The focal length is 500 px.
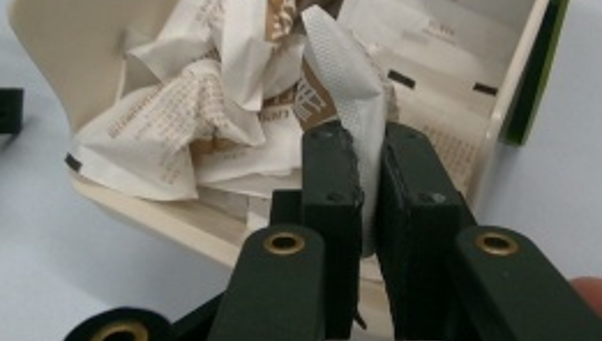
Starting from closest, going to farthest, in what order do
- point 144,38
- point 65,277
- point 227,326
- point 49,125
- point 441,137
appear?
point 227,326 < point 441,137 < point 144,38 < point 65,277 < point 49,125

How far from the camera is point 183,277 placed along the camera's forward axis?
207mm

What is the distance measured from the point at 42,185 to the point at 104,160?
3.99 inches

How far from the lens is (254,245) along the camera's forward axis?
7.2cm

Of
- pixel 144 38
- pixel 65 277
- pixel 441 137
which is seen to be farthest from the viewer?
pixel 65 277

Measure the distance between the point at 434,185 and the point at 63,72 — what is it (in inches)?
5.13

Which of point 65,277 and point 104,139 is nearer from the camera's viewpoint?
point 104,139

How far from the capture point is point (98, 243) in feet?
0.734

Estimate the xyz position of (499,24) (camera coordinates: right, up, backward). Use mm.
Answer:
(67, 49, -163)

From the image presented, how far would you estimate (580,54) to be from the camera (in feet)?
0.794

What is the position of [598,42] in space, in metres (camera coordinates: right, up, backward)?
(0.151, 0.065, -0.244)

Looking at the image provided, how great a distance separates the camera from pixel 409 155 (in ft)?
0.301

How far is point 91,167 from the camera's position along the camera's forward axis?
16.8 centimetres

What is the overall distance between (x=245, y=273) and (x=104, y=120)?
122mm

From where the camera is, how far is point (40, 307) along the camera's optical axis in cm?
20.9

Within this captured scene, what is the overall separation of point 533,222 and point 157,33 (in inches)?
6.38

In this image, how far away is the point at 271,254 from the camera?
70 millimetres

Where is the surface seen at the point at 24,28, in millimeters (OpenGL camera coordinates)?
(-80, 41, -144)

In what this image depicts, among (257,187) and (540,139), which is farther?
(540,139)

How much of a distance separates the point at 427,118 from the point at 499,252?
0.096m

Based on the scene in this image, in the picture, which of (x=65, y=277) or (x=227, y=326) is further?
(x=65, y=277)

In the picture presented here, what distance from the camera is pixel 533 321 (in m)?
0.056

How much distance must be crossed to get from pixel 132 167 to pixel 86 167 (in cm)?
1.6
